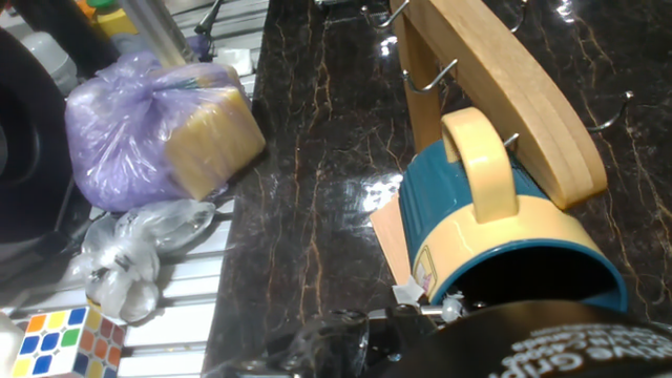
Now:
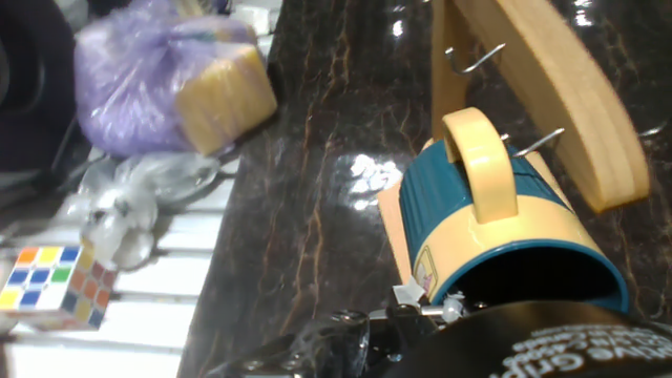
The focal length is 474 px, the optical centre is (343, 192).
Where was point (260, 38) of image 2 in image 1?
[244, 78]
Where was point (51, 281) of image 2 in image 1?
[62, 345]
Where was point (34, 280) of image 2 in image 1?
[44, 347]
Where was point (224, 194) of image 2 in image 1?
[222, 236]
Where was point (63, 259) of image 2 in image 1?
[71, 322]
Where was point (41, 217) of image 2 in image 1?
[48, 283]
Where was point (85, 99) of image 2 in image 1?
[79, 159]
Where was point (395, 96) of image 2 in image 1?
[378, 117]
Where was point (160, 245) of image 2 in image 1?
[164, 295]
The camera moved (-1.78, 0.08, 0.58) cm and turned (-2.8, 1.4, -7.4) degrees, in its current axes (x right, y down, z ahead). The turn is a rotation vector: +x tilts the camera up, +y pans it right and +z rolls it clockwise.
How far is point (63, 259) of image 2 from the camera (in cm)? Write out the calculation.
In image 1: (71, 322)
Lens distortion: small
Corrected for the turn = (71, 322) rotated by (2.8, -1.4, 7.4) degrees = (45, 262)
Parallax in x = 45 − 63 = -18 px
Pixels from centre = 45 − 343 = -298 px
Depth = (focal length × move right − pixels from centre × move ahead) ÷ parallax = (474 × (-1.78) − (-298) × 0.58) ÷ (-18) = (-843.72 − (-172.84)) ÷ (-18) = -670.88 ÷ (-18) = 37.3 cm
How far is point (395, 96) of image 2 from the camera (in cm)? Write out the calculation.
In image 1: (378, 117)
Lens distortion: small
Corrected for the turn = (378, 117) rotated by (2.8, -1.4, 7.4) degrees = (378, 98)
Parallax in x = 378 − 395 = -17 px
Pixels from centre = 378 − 343 = 35 px
Depth = (focal length × move right − pixels from centre × move ahead) ÷ parallax = (474 × (-1.78) − 35 × 0.58) ÷ (-17) = (-843.72 − 20.3) ÷ (-17) = -864.02 ÷ (-17) = 50.8 cm
